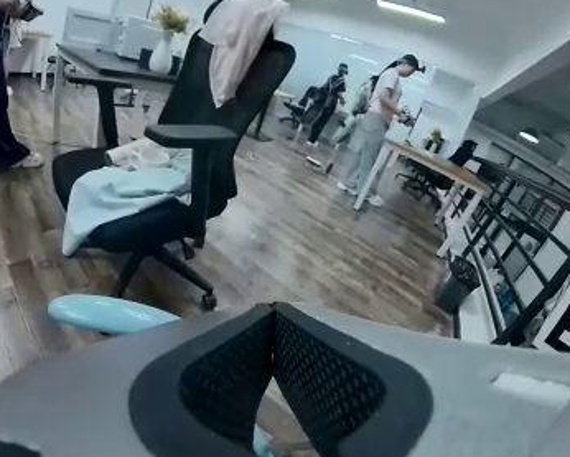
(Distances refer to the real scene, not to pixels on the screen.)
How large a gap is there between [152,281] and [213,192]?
1.606 feet

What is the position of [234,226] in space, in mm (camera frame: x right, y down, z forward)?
(-312, -6, 1544)

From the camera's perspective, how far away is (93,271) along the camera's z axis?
898 mm

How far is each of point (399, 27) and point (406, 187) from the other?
3.29 meters

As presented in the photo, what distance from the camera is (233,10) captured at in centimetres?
66.0

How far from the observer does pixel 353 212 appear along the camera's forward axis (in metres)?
2.39

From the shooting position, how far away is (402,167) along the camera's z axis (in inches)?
198.45

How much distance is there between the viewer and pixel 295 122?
508.2 cm

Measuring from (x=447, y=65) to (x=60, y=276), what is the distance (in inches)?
234.85

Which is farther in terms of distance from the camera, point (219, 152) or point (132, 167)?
point (219, 152)

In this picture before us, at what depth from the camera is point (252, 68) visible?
2.392 ft

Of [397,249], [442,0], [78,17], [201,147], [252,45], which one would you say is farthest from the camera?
[442,0]

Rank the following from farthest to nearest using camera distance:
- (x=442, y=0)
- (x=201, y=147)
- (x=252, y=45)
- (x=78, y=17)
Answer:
(x=442, y=0)
(x=78, y=17)
(x=252, y=45)
(x=201, y=147)

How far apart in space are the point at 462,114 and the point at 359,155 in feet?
11.49

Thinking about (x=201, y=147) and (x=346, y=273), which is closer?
(x=201, y=147)

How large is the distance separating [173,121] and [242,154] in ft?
6.01

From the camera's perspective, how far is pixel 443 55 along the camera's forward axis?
3.63 meters

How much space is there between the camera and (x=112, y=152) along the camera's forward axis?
2.365 ft

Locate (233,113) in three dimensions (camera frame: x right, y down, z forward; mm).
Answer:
(-179, -394, 783)

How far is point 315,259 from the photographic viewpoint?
1559mm

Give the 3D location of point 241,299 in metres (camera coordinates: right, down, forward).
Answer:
(-0.192, 0.321, 1.118)

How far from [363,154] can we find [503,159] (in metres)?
5.87

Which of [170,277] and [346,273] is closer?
[170,277]
